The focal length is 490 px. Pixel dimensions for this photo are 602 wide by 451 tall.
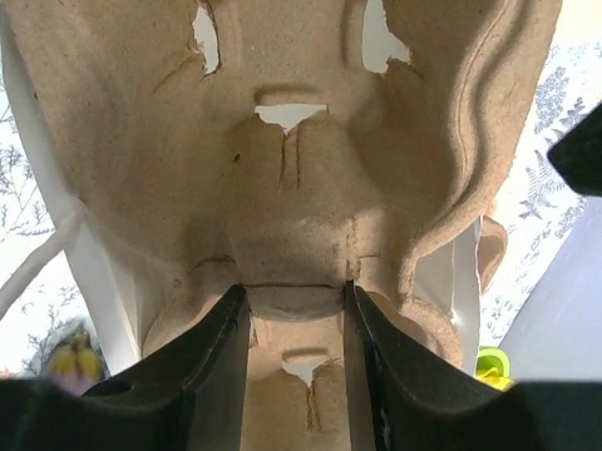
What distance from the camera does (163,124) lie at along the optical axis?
0.396 feet

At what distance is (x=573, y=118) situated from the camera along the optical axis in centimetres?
57.5

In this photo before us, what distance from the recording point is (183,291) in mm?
137

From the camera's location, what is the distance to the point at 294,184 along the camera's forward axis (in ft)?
0.440

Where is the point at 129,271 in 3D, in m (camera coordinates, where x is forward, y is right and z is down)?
(0.133, -0.046, 0.012)

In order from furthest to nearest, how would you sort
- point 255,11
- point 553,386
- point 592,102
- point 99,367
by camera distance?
point 592,102 > point 99,367 > point 255,11 > point 553,386

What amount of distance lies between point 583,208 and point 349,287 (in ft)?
2.117

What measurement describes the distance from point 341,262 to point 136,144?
0.201 feet

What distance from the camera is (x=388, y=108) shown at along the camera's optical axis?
132mm

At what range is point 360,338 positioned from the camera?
0.322ft

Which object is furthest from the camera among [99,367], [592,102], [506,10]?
[592,102]

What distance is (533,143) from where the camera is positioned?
564 mm

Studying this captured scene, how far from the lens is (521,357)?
2.304 ft

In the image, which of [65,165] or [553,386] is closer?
[553,386]

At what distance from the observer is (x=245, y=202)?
0.437 ft

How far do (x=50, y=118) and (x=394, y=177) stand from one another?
0.083m

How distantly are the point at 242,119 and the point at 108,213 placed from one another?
0.044 meters

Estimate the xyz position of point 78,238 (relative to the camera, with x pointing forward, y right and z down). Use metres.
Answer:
(0.122, -0.055, 0.003)

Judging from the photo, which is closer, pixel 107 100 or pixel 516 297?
pixel 107 100

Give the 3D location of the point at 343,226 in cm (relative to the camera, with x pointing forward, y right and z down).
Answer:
(13.1, 1.1, 0.0)

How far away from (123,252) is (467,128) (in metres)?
0.091
